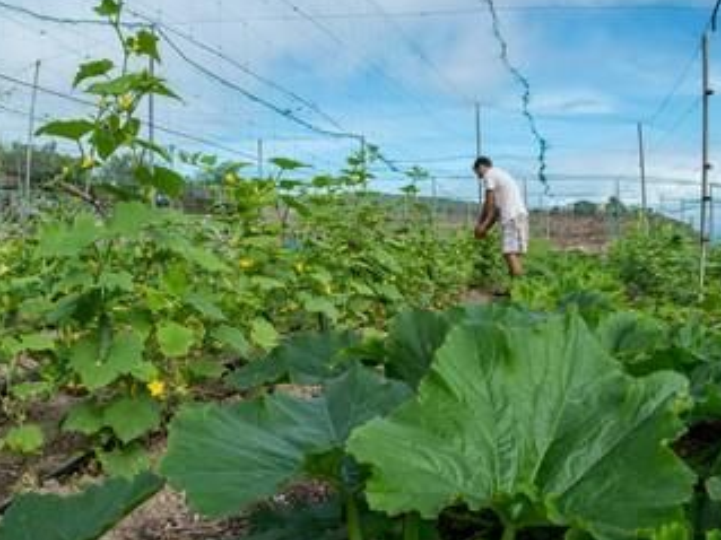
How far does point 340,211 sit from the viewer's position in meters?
6.72

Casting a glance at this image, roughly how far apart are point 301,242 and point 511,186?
20.2 ft

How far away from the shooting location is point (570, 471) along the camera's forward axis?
131 cm

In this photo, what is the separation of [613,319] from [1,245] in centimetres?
317

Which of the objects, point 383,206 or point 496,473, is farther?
point 383,206

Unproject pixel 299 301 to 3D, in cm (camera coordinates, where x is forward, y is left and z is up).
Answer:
(488, 30, -16)

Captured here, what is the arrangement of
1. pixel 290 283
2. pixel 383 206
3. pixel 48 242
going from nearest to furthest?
1. pixel 48 242
2. pixel 290 283
3. pixel 383 206

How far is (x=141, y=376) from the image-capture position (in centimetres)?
307

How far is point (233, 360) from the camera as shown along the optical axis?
4.47 meters

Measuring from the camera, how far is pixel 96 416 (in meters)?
3.21

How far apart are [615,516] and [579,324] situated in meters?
0.38

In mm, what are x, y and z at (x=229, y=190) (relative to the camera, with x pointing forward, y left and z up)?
(4787, 617, 374)

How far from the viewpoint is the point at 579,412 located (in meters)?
1.37

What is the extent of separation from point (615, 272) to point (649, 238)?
1.52 meters

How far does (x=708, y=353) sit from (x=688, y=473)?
1.37 m

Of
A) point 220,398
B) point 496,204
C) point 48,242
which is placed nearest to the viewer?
point 48,242

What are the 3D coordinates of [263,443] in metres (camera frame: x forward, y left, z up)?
(1.52, 0.15, -0.28)

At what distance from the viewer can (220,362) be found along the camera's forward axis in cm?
389

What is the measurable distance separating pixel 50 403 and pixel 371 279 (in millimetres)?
2418

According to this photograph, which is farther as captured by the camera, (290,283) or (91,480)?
(290,283)

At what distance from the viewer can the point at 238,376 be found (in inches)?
101

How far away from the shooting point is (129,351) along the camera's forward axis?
3.11 metres

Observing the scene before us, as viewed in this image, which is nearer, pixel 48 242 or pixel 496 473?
pixel 496 473
